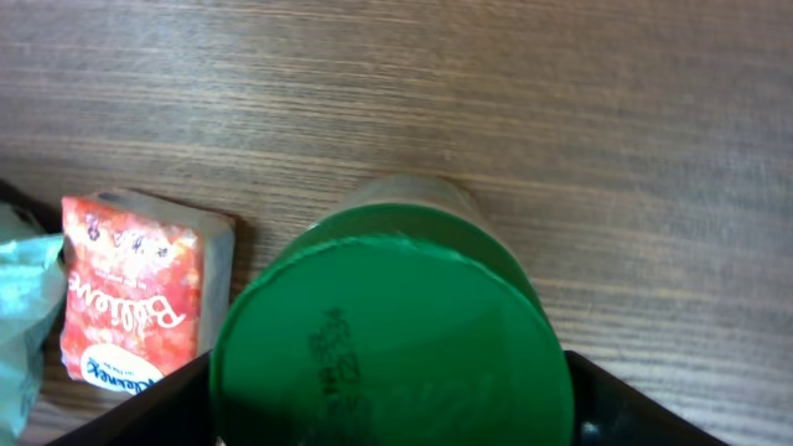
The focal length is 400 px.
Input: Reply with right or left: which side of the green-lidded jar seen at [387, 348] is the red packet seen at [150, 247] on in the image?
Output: left
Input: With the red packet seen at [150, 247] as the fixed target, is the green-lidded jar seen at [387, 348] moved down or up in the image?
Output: up
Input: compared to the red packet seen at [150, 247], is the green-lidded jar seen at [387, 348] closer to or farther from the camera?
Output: closer
